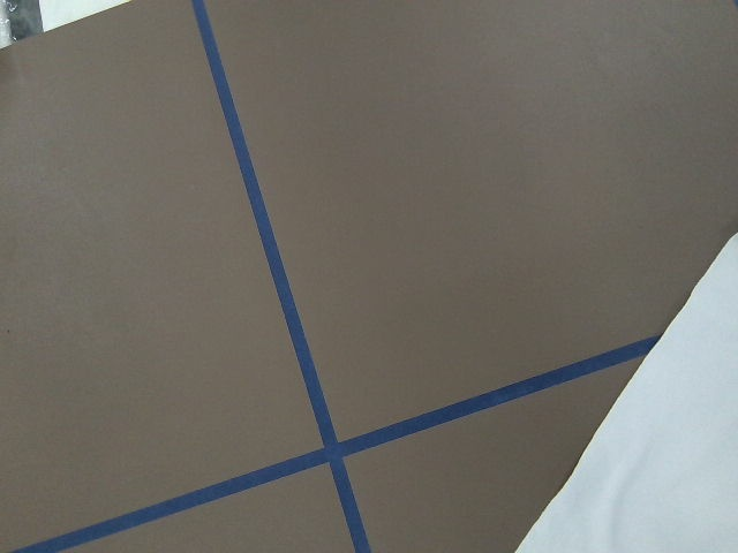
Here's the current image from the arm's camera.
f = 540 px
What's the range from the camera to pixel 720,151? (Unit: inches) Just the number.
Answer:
15.3
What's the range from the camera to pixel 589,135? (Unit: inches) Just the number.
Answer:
15.7
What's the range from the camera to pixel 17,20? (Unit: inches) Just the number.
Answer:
22.7
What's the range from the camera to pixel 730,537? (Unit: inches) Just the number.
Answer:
13.4
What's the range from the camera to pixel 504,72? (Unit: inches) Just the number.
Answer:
16.3
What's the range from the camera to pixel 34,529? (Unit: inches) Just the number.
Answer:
14.9
